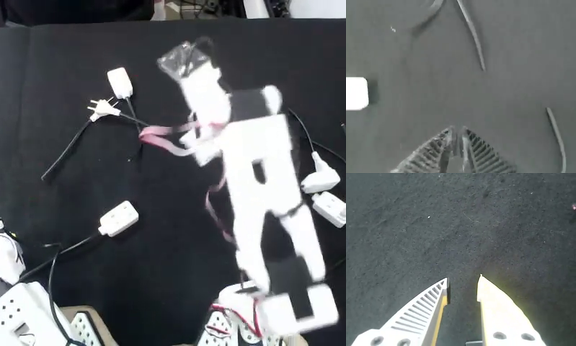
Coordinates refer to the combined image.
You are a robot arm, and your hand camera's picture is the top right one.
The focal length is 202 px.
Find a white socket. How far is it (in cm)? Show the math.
Pixel: (346, 93)
Endpoints: (348, 77), (348, 110)
Apparent size = 110 − 77 = 33 px
Real size ≈ 3.8 cm
Distance from the camera = focal length × real size ÷ apparent size = 202 × 3.8 ÷ 33 = 23.3 cm
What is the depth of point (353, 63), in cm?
23.4
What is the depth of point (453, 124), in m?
0.26
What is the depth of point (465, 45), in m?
0.24
